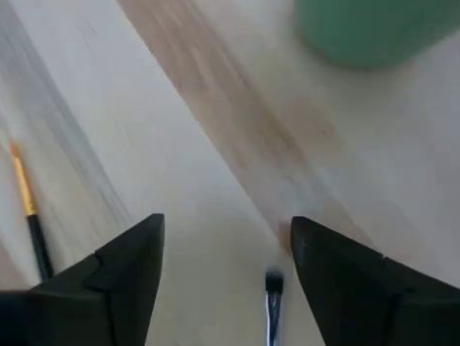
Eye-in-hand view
Input: Looking through the wrist camera, on which side of the gripper would you not find the green cup near column 368, row 30: left or right?
A: right
B: left
Output: B
Input: Suppose a toss meant for the thin brush near column 274, row 276 hit the green cup near column 368, row 30 instead. Did it go wide to the right or left of the target, as seen by the camera?
A: left
B: right
Output: B
